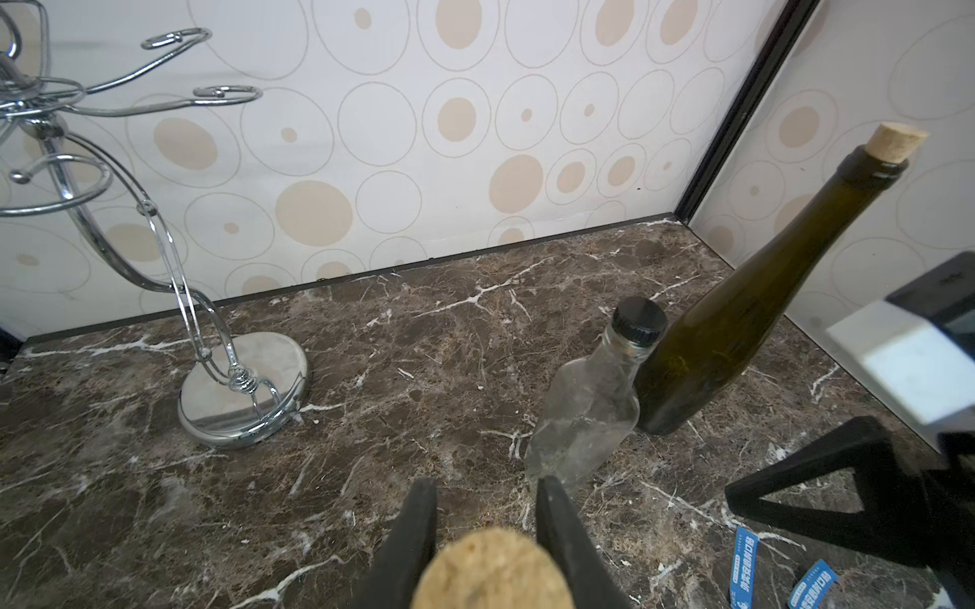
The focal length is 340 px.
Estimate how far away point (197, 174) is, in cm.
43.0
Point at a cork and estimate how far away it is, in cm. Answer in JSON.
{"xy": [490, 569], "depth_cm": 6.3}
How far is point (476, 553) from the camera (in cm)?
6.6
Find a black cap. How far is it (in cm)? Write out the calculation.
Location: (640, 320)
Opposite edges: (627, 338), (652, 301)
Size in pixels = sqrt((652 - 627)**2 + (338 - 301)**2) = 45 px
Actual size ~ 2.6 cm
Depth = focal length * actual size / size in pixels = 340 * 2.6 / 45 = 19.6 cm
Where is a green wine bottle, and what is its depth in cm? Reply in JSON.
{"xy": [739, 316], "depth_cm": 29.6}
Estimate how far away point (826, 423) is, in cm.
45.8
